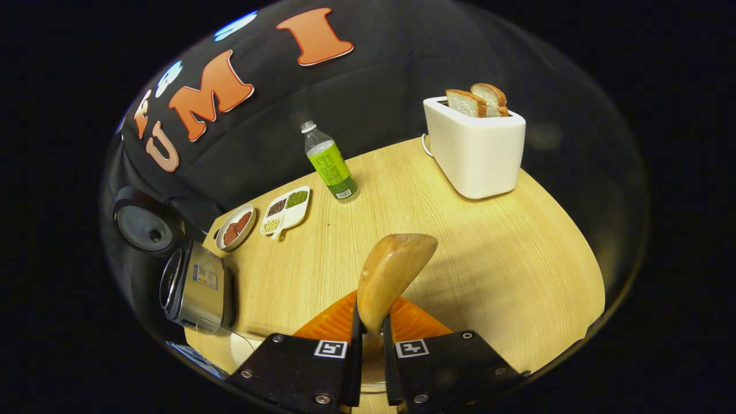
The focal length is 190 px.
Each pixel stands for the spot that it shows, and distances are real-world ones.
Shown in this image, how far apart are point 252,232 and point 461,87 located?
83.1 centimetres

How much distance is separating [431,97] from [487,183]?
0.40 metres

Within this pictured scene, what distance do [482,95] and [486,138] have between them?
0.351ft

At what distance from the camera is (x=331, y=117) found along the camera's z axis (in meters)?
0.48

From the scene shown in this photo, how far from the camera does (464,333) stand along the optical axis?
6.4 cm

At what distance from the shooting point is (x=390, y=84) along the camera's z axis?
1.346 ft

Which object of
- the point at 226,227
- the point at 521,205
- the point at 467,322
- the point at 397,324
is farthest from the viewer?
the point at 226,227

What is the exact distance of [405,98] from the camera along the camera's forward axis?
44.7 cm

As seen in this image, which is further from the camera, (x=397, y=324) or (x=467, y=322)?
(x=467, y=322)

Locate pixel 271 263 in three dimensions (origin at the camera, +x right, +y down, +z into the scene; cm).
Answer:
(-21.7, 13.0, 35.1)

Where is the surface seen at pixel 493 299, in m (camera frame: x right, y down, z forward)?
(0.156, 0.125, 0.166)

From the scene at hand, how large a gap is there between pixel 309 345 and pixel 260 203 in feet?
2.10

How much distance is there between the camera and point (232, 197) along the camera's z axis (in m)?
0.65

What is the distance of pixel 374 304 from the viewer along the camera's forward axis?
93mm

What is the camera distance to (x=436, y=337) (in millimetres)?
66

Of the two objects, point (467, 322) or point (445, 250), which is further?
point (445, 250)

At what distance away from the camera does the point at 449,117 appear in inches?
8.43
